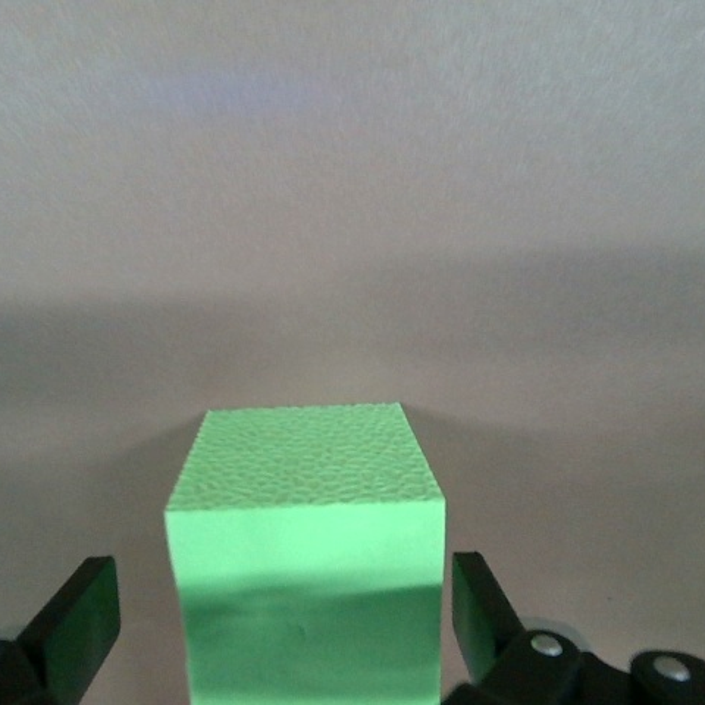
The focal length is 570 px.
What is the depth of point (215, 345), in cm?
17.1
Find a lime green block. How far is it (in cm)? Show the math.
Pixel: (307, 513)
Endpoints: (171, 554), (442, 554)
Span in pixels = 442 - 171 = 271 px
Real span ~ 5.9 cm
Depth = focal length * real span / span in pixels = 570 * 5.9 / 271 = 12.4 cm
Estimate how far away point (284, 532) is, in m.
0.122
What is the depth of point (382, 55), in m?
0.151
